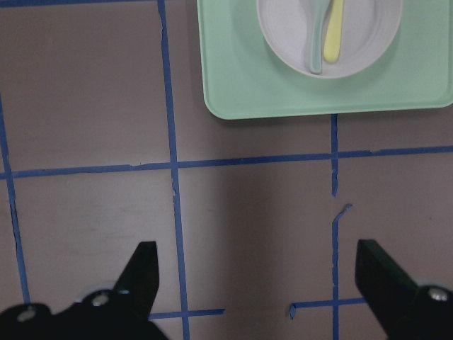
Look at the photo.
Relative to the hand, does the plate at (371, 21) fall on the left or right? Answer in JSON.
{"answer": "right"}

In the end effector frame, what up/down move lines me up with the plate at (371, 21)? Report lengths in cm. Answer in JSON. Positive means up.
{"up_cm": 18.1}

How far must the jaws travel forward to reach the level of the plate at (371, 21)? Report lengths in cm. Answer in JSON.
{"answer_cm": 36.7}

